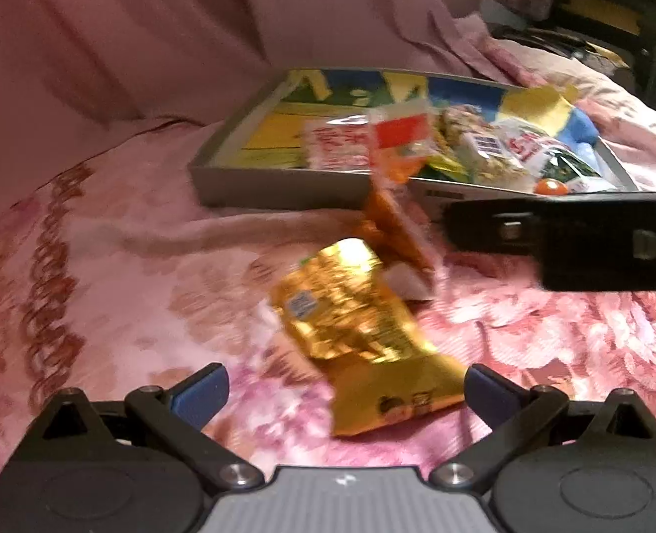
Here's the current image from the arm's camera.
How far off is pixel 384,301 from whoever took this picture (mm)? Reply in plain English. The depth of pixel 384,301 is 185 mm.
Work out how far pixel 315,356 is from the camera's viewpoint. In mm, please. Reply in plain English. Seen from the camera, pixel 315,356 lies at a depth of 179 mm.
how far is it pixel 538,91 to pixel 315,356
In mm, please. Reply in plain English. Going straight from pixel 538,91 to pixel 315,356 covers 410 mm.
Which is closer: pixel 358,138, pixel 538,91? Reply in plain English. Weighing pixel 358,138 against pixel 538,91 for camera distance, the nearer is pixel 358,138.
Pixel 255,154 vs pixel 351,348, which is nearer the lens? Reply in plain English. When pixel 255,154 and pixel 351,348 are compared by distance to the camera, the closer is pixel 351,348.
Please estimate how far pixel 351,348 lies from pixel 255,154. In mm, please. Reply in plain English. The straight-line distance between pixel 351,348 and pixel 255,154 is 226 mm.
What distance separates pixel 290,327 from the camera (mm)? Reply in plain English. The depth of pixel 290,327 is 191 mm.
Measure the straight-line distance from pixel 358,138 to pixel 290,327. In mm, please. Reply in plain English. Measured point to point, pixel 358,138 and pixel 290,327 are 175 mm apart.
